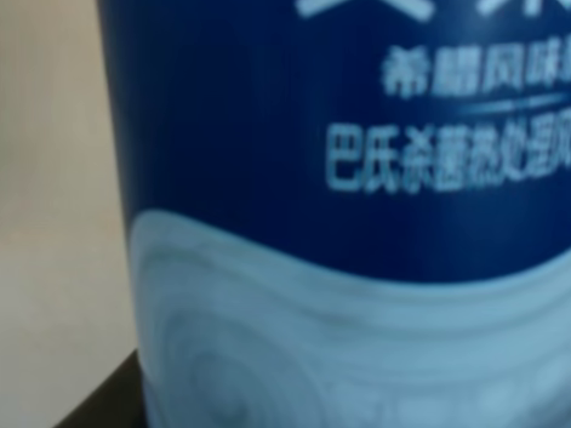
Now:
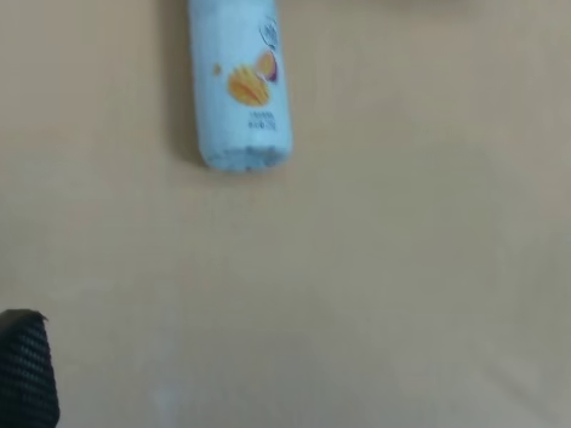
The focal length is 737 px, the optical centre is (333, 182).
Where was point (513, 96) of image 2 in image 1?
out of view
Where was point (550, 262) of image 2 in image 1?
out of view
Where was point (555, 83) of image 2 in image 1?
out of view
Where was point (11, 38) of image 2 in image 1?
out of view
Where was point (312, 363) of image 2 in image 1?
out of view
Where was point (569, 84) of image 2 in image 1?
out of view
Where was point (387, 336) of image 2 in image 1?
out of view
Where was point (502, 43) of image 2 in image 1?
out of view
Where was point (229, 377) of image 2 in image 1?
out of view
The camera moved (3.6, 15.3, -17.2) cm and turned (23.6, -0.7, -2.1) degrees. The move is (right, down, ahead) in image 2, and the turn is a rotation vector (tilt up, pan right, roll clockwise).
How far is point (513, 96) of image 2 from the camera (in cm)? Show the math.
In image 1: out of view, so can't triangulate
Estimated depth: about 44.4 cm
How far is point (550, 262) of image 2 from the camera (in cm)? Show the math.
In image 1: out of view, so can't triangulate
Estimated depth: about 42.3 cm
